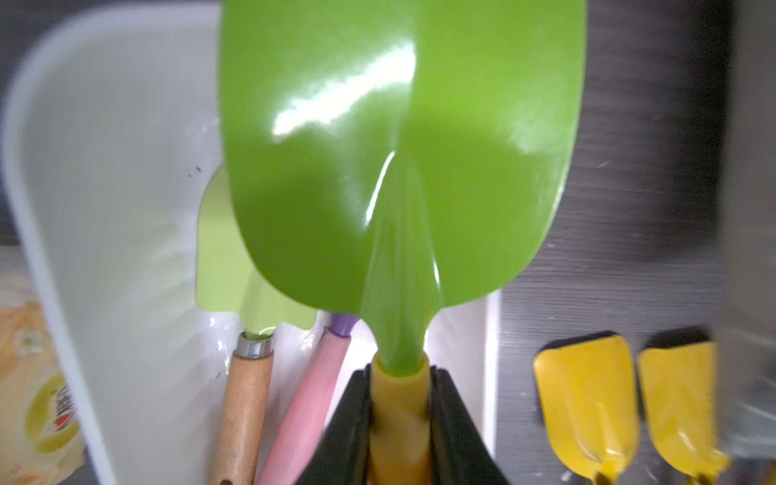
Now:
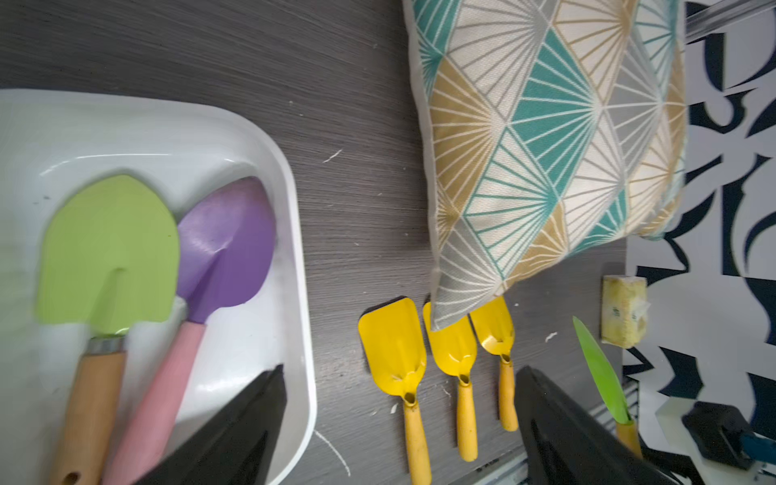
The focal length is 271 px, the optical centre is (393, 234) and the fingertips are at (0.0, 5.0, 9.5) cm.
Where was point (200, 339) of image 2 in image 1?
[343, 356]
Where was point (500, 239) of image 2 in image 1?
out of view
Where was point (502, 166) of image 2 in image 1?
out of view
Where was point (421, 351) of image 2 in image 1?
[633, 420]
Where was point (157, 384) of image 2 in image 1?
[298, 402]
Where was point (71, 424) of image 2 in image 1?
[224, 429]
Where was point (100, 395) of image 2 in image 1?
[249, 401]
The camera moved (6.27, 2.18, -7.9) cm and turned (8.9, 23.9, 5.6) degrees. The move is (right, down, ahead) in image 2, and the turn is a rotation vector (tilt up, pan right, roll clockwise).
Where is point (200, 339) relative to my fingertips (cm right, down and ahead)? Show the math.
Match in image 1: (343, 356)
Lens distortion: small
Corrected for the turn = (343, 356) rotated by (-8.9, -23.9, -5.6) degrees = (214, 454)
Shift in y = 454 - 339 = 115 px
Pixels from centre = 454 - 234 = 220 px
Depth = (focal length · move down - pixels from centre · move ahead) / shift = (271 · 2.18 - 220 · (-7.9)) / 115 = (590.78 - (-1738)) / 115 = 2328.78 / 115 = 20.3 cm
Right of the camera ≈ -14.5 cm
Down from the camera ≈ 7.4 cm
From the fingertips = (right, down, depth) - fingertips = (-14.5, 7.4, 20.3) - (0.0, 5.0, 9.5) = (-14.5, 2.4, 10.8) cm
Between the fingers? no
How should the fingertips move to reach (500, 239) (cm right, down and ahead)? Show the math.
Match in image 1: out of view, so can't triangulate
Depth by eye ≈ 22.1 cm
Right of the camera = (x - centre x) · depth / focal length = (500 - 393) · 22.1 / 271 = 8.7 cm
Down from the camera = (y - centre y) · depth / focal length = (239 - 234) · 22.1 / 271 = 0.4 cm
From the fingertips = (right, down, depth) - fingertips = (8.7, 0.4, 22.1) - (0.0, 5.0, 9.5) = (8.7, -4.6, 12.6) cm
Between the fingers? no
